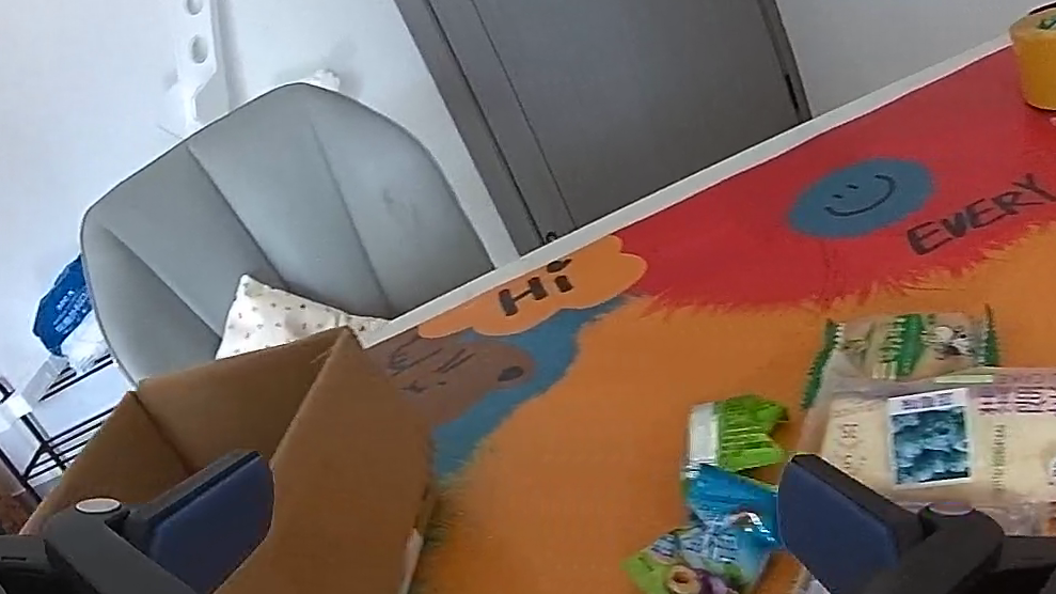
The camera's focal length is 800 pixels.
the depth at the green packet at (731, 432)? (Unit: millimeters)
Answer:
Roughly 292 mm
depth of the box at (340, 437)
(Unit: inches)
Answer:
Roughly 12.1 in
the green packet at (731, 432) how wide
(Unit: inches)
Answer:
Roughly 1.3 in
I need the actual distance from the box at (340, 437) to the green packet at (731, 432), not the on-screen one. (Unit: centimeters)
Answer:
Roughly 15.2 cm
